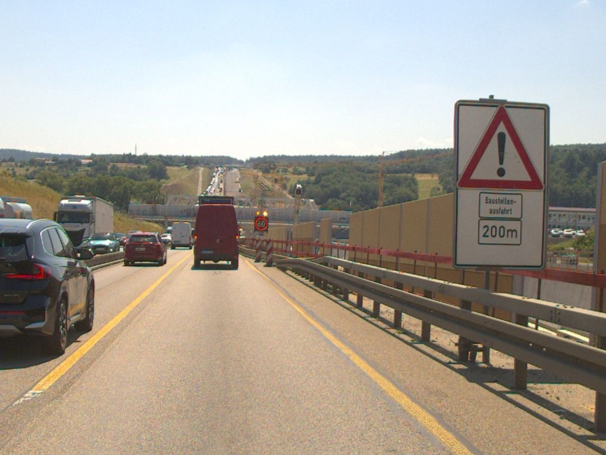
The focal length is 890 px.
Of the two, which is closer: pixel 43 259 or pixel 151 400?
pixel 151 400

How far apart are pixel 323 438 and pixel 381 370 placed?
141 inches

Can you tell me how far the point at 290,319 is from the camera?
1599cm

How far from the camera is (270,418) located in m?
7.27

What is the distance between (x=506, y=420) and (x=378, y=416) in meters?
1.06

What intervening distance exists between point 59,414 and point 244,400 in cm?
171

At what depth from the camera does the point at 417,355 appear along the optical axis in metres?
11.6

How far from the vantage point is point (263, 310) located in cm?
1762

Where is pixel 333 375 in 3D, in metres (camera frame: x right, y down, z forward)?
(0.33, 1.53, 9.70)

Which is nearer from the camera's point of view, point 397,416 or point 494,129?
point 397,416

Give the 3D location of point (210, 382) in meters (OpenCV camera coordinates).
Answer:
(-0.95, 1.51, 9.07)

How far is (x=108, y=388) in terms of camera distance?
28.0 ft

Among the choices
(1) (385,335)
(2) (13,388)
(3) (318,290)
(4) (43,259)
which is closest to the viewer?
(2) (13,388)

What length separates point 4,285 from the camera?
377 inches

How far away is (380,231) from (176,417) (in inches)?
1459

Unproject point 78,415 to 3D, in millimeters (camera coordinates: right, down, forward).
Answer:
(-1882, 1495, 7318)

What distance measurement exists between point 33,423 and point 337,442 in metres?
2.38

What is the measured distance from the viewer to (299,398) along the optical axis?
27.1 feet

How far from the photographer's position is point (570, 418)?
25.4 ft

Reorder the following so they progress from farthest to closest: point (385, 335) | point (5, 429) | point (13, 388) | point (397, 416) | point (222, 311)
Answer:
point (222, 311)
point (385, 335)
point (13, 388)
point (397, 416)
point (5, 429)

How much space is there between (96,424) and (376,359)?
4826 millimetres

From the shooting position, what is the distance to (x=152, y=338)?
41.8ft
